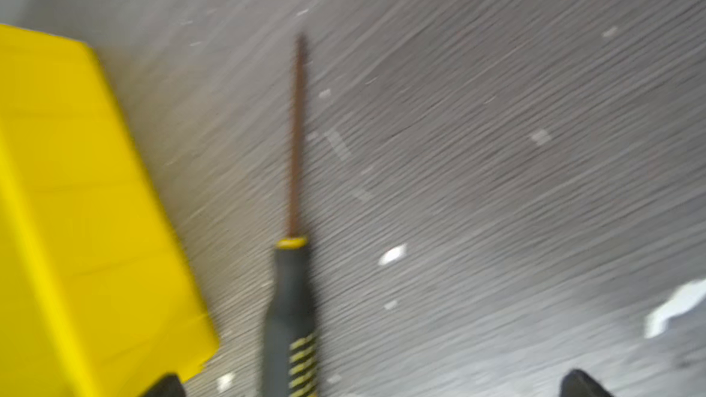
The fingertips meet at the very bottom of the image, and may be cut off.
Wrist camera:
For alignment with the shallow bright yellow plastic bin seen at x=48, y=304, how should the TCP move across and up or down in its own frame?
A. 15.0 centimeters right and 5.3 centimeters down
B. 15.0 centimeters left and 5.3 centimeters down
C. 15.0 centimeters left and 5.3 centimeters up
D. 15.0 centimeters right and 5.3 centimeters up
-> B
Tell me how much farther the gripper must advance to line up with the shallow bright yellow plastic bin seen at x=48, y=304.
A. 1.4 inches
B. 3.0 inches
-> B
